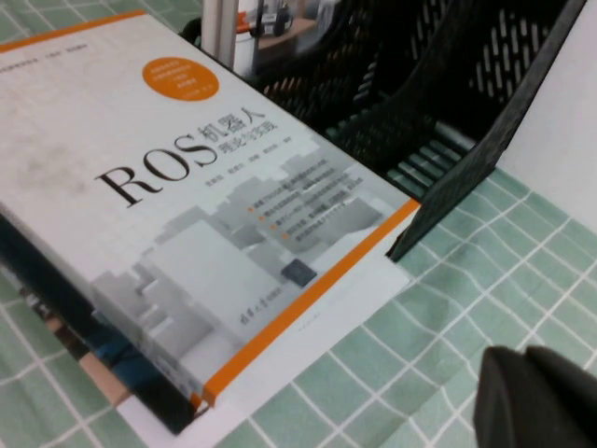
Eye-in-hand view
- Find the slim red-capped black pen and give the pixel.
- No slim red-capped black pen in view, so I can't say.
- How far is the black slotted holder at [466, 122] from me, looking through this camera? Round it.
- 0.61 m
